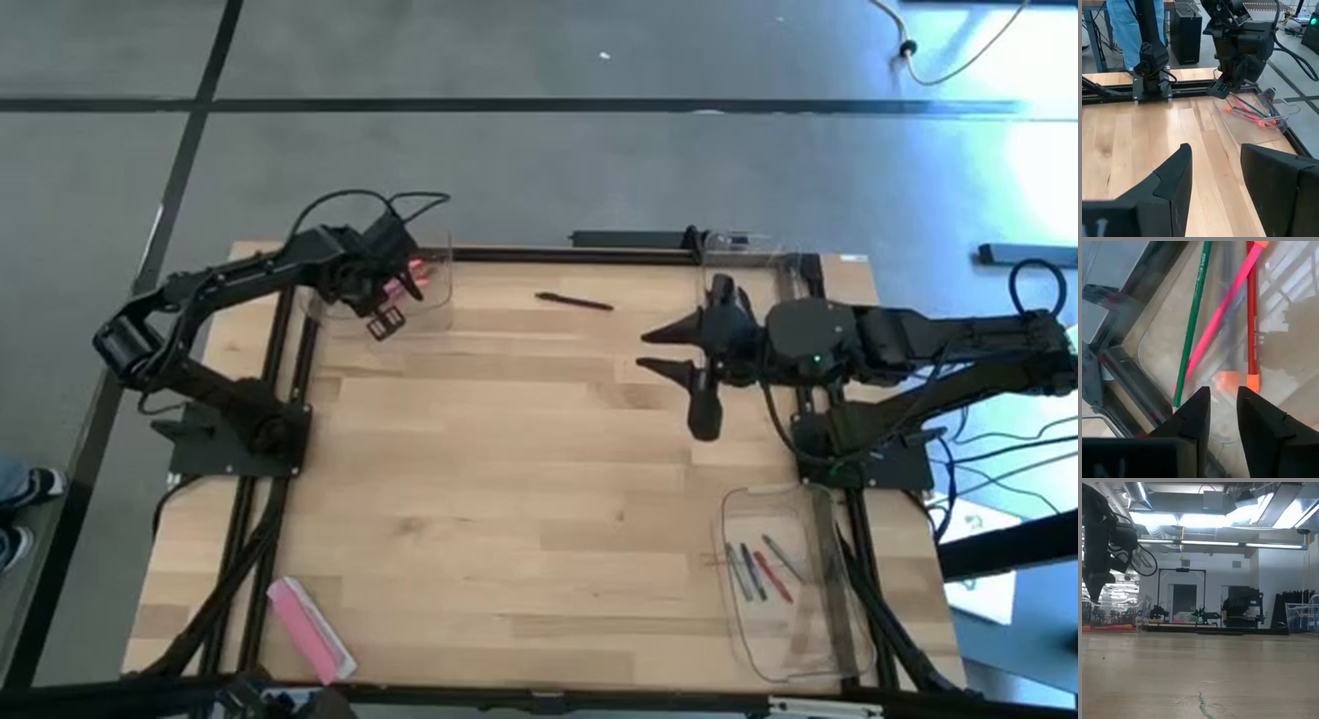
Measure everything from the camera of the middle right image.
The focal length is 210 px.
From the fingertips, how far forward (along the gripper axis) is the pink crayon at <1223, 310>, in cm? 9.2
Estimate how far the green stick at <1193, 313> sits to the left or right of the gripper tips. Measure in cm. Count right as positive. -2.1
Where do I need to move, side to side and up and down, to be pointing at the red stick at <1252, 313>, in cm? Use signs: + is right and up. [+2.8, +3.3]
How far away along the pointing direction is the green stick at <1193, 313> from the gripper fingertips, in cm? 10.0
wrist cam: the green stick at <1193, 313> above or below the jaws' center line, how far
Measure in cm. Positive means up. +3.0
